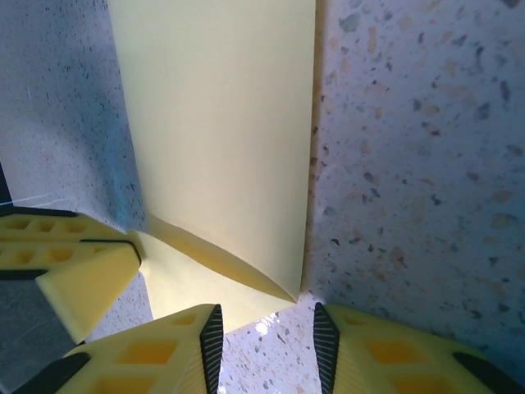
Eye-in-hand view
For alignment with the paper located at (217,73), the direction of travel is left.
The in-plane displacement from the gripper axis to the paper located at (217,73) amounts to 16 millimeters to the left and 63 millimeters up.
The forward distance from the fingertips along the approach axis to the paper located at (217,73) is 39 millimeters.
